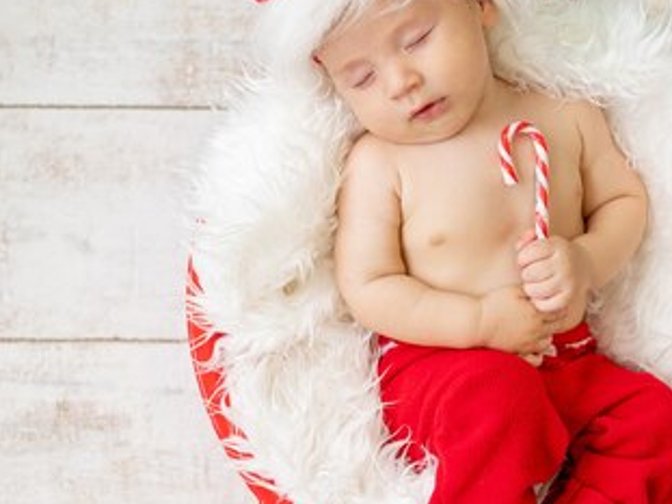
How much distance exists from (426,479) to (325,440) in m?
0.09

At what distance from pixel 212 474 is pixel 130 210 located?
27 cm

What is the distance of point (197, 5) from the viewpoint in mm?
1325

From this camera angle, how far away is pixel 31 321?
1277 millimetres

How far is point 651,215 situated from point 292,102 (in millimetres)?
330

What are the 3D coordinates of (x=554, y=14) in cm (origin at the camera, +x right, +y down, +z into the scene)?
(19, -21, 118)

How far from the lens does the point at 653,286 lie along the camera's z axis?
1.17m

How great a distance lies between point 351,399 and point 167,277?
249mm

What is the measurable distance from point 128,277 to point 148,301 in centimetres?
3

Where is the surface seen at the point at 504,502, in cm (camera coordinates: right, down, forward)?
(13, 19, 104)

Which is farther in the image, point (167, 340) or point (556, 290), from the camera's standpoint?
point (167, 340)

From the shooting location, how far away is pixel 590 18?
118 cm

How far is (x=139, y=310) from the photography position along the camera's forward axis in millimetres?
1283

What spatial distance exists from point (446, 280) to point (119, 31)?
0.43 metres

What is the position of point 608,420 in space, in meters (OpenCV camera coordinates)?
(0.23, 0.14, 1.11)

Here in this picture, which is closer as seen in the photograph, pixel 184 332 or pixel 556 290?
pixel 556 290

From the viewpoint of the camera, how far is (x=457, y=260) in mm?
1129

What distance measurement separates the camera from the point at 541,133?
1.15 m

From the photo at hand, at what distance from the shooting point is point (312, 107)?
45.2 inches

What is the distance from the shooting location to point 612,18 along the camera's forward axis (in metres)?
1.18
